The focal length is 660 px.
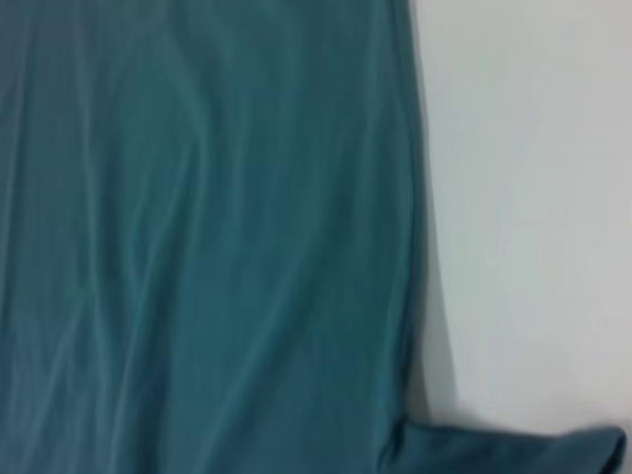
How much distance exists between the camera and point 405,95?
297mm

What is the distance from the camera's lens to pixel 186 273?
1.185 ft

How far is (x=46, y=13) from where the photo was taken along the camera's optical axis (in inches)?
21.71

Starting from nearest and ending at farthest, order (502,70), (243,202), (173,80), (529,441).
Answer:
1. (529,441)
2. (502,70)
3. (243,202)
4. (173,80)

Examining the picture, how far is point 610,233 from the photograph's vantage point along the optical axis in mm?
232

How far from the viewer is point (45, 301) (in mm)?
449

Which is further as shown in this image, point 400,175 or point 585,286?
point 400,175

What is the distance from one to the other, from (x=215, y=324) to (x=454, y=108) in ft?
0.52

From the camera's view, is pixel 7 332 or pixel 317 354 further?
pixel 7 332

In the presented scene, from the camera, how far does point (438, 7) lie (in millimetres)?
300

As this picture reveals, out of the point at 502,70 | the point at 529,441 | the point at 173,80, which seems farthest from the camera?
the point at 173,80

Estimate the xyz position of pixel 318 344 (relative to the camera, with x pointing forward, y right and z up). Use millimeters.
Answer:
(292, 1, -47)

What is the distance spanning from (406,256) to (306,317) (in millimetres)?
55

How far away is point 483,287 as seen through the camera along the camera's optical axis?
0.26 metres

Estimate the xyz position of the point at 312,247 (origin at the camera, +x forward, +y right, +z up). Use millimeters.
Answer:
(308, -2, -5)

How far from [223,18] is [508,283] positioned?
24.0 centimetres

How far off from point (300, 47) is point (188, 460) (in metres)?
0.21

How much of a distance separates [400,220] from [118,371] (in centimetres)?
19.4

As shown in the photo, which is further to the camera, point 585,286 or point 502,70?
point 502,70

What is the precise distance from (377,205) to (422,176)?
0.076 ft

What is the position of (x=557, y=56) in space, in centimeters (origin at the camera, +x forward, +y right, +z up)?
(25.9, 9.3, 6.9)

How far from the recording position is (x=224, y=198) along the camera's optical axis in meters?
0.36

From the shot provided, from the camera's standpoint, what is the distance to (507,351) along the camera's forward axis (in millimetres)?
246
